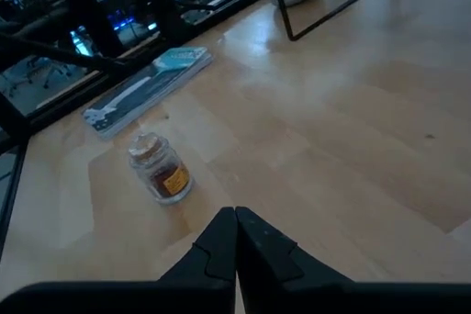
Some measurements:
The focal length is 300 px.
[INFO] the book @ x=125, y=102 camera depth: 47.8 centimeters
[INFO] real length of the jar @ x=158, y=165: 6.8 centimeters
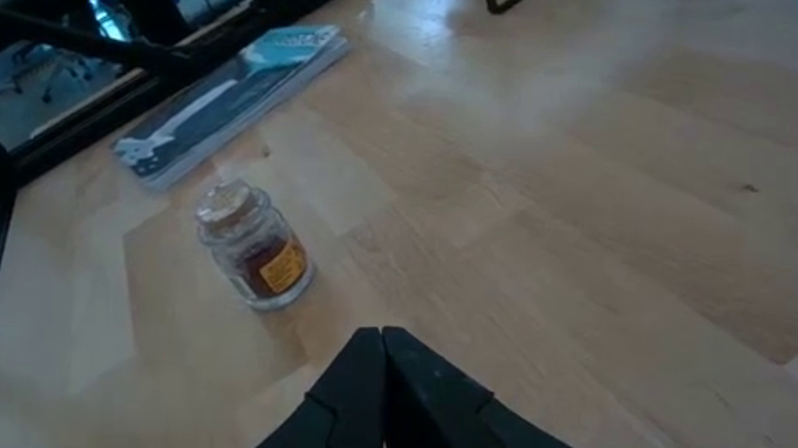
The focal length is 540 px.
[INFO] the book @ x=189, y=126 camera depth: 47.4 centimeters
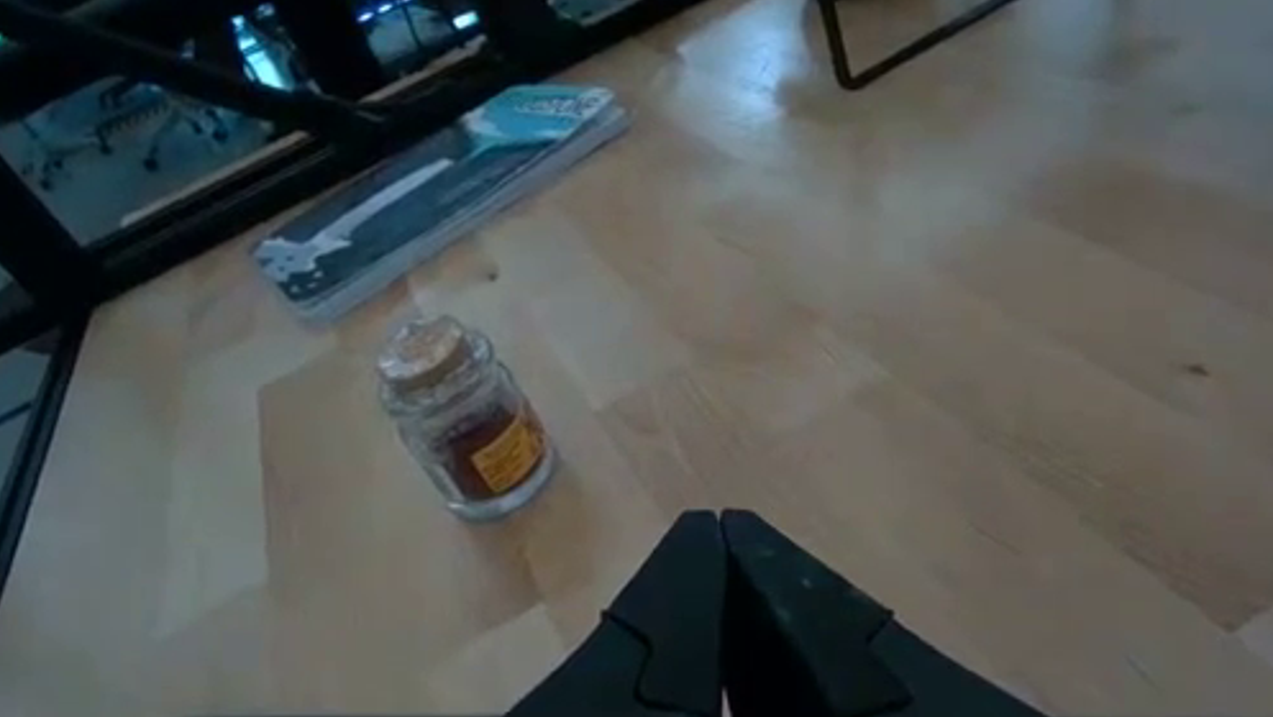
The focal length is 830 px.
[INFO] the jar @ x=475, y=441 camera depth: 25.9 centimeters
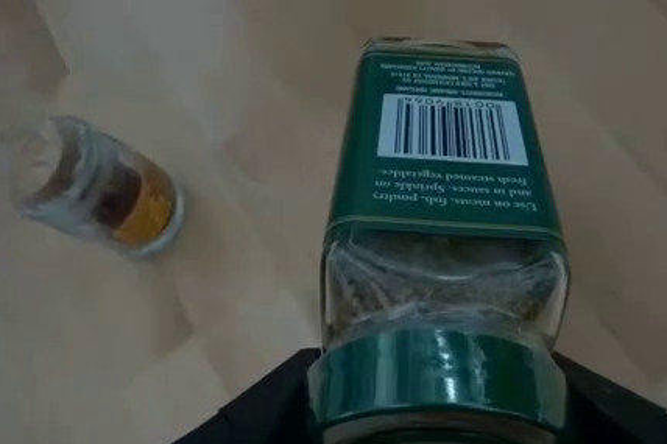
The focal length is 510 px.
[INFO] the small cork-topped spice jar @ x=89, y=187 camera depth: 17.4 centimeters
